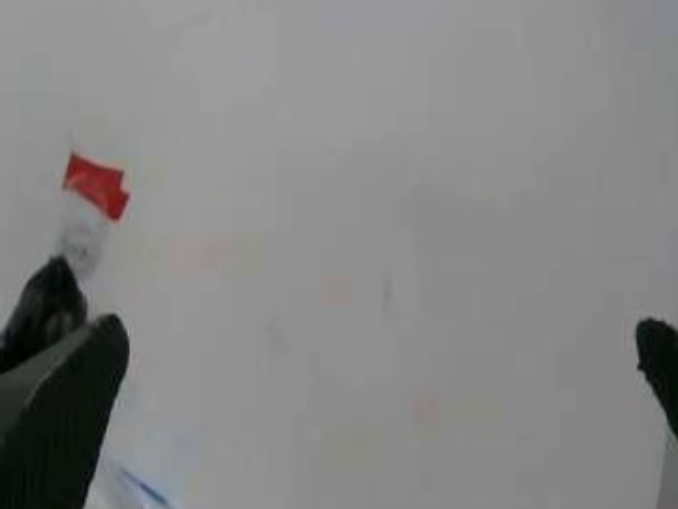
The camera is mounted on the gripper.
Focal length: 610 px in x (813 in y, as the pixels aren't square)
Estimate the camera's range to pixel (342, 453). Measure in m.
The camera is 0.482 m from pixel (342, 453).
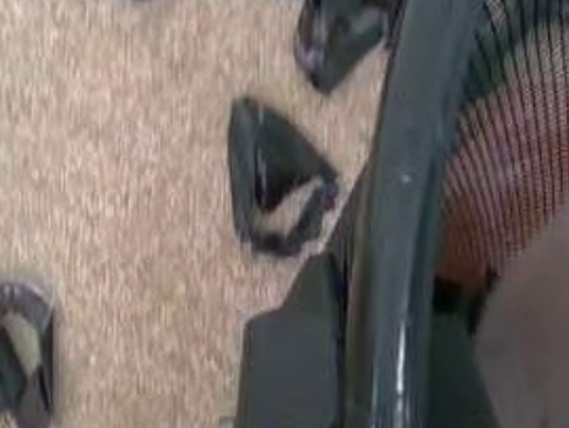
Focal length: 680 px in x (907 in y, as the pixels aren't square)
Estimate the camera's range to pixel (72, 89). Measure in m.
The camera is 0.386 m from pixel (72, 89).
